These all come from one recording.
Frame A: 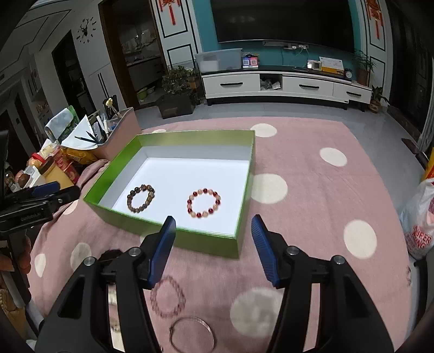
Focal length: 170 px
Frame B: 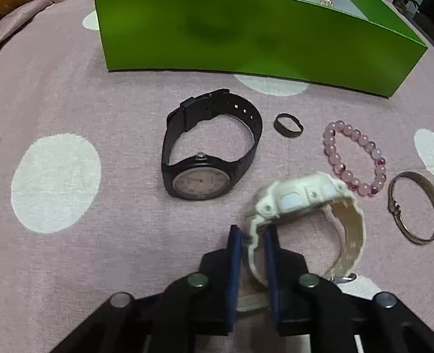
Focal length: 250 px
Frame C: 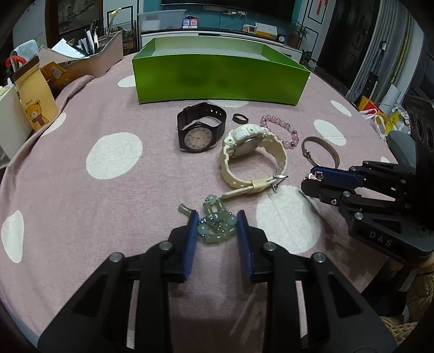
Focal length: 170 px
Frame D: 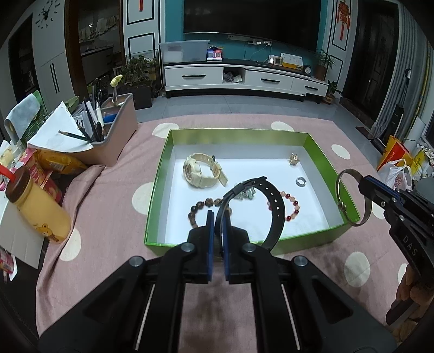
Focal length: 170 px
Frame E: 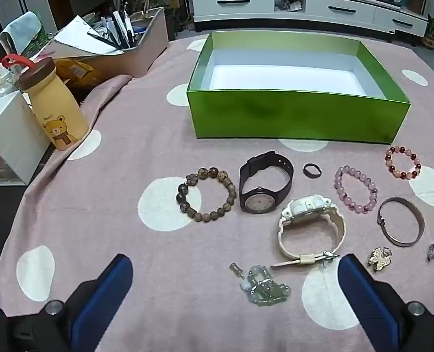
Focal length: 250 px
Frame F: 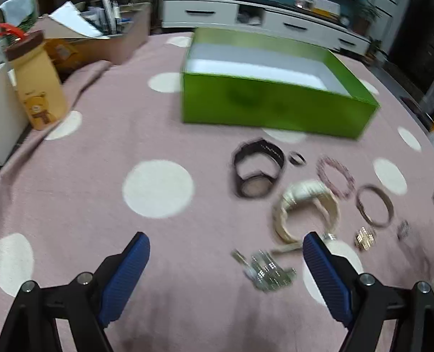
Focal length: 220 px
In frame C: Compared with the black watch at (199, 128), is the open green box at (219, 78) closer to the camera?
nope
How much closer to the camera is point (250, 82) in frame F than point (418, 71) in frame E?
0.199m
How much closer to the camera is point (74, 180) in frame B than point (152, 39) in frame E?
0.326m
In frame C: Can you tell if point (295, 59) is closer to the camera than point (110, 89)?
nope
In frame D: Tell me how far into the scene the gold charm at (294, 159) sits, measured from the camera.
around 0.325m
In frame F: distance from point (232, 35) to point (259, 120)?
around 0.209m
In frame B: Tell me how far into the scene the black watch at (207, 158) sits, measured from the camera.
around 0.117m
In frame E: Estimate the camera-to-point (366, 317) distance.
around 0.070m
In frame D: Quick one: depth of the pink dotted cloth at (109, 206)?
around 0.247m
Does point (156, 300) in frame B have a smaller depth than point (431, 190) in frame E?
yep
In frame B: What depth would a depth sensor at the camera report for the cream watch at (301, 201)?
around 0.106m
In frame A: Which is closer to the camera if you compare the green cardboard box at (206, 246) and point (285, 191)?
the green cardboard box at (206, 246)
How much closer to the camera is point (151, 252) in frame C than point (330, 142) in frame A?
0.273m
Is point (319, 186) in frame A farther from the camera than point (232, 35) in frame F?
nope
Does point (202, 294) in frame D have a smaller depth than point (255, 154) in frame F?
yep
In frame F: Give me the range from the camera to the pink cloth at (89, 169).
around 0.221m
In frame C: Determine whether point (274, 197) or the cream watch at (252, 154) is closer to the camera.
point (274, 197)
